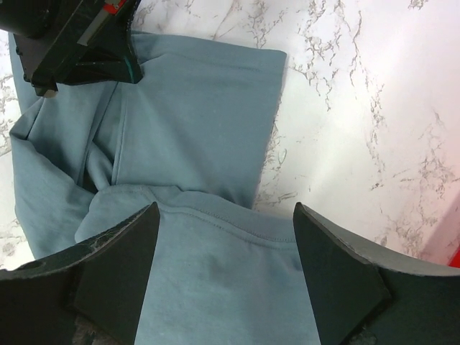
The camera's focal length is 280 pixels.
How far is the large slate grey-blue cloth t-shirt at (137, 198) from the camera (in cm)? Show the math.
True size ≈ 20.9 cm
Edges: (17, 213), (256, 185)
Size in pixels = √((256 − 17)² + (213 − 185)²) = 241 px
Distance = focal length × true size / size in pixels = 280 × 20.9 / 241 = 24.3 cm
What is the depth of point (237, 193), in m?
0.268
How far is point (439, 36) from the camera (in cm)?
26.0
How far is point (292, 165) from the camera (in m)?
0.267
